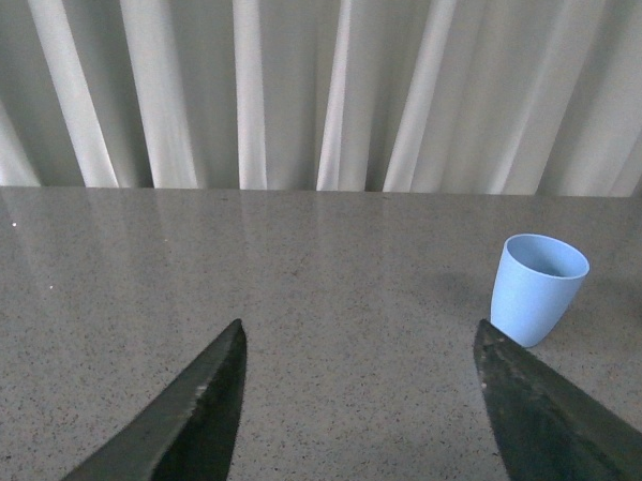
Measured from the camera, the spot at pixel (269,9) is 58.8 centimeters away.
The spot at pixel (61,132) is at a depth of 70.9 centimeters.
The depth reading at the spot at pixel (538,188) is 78.2 centimeters.
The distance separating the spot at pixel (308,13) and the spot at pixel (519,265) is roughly 46.1 centimeters.
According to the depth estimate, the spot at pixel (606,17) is 62.5 centimeters from the camera.
